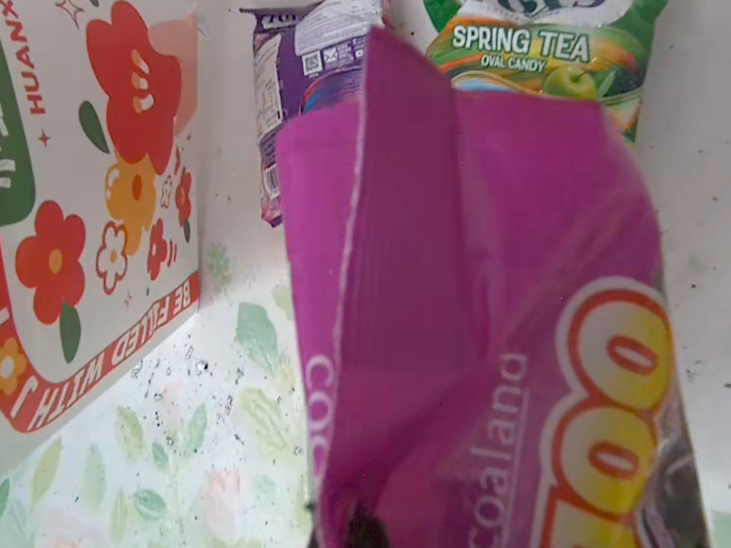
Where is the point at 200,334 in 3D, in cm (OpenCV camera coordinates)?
(-12.1, 4.0, 44.7)

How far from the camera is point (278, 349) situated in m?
0.408

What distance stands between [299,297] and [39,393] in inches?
9.50

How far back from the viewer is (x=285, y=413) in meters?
0.401

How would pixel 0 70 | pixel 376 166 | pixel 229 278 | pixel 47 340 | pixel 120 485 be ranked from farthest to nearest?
pixel 120 485 > pixel 229 278 > pixel 47 340 > pixel 0 70 > pixel 376 166

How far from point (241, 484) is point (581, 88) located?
307mm

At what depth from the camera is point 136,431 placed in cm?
47.2

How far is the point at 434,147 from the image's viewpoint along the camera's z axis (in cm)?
9.0

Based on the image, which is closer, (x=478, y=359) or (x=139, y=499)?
(x=478, y=359)

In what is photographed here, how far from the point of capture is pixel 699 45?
0.294 m

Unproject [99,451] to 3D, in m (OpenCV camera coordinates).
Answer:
(-0.211, 0.128, 0.491)

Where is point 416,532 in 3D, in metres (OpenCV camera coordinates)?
(0.007, 0.034, 0.091)

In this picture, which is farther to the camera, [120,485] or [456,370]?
[120,485]

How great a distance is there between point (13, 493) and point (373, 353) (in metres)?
0.582

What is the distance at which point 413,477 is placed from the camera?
0.090 m

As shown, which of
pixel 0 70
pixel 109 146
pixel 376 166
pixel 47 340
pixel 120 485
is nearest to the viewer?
pixel 376 166

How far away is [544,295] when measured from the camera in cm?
9.4

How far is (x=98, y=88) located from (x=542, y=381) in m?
0.272

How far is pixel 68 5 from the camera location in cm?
27.3

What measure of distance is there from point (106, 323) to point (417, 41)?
0.789ft

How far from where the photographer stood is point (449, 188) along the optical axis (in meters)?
0.091

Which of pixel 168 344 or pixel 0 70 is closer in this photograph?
pixel 0 70

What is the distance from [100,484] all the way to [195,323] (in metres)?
0.147
